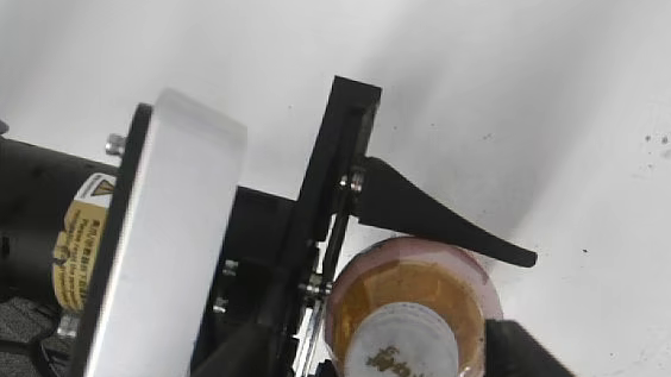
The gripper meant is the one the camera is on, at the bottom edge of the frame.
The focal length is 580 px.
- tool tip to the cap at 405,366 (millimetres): 31
